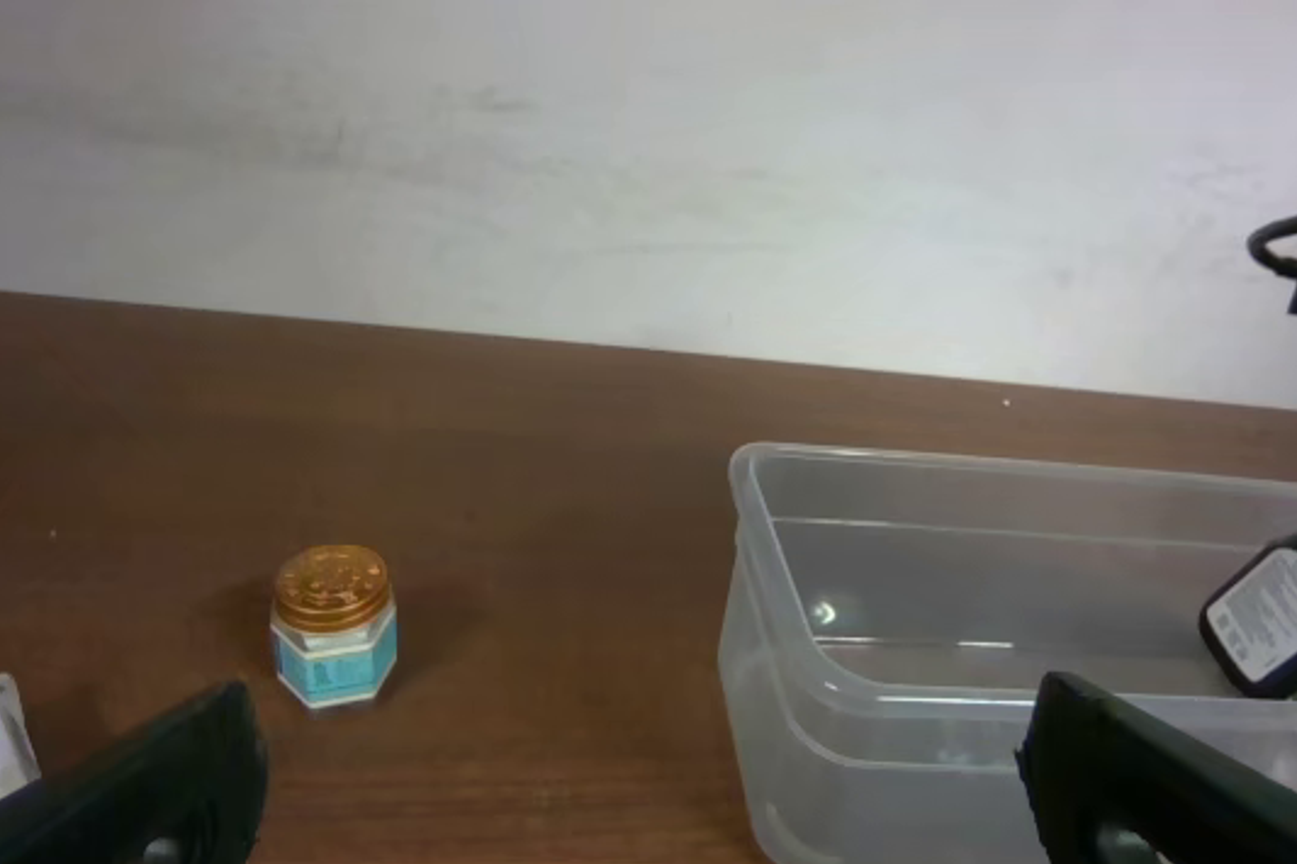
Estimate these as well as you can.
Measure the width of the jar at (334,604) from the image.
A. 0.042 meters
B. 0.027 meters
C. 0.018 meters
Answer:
A. 0.042 meters
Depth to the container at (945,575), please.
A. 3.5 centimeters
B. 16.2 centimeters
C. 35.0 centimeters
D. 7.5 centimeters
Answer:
C. 35.0 centimeters
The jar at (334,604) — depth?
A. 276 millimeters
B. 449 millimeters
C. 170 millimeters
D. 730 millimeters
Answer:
A. 276 millimeters
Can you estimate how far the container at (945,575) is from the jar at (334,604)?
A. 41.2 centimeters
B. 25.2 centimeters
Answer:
B. 25.2 centimeters
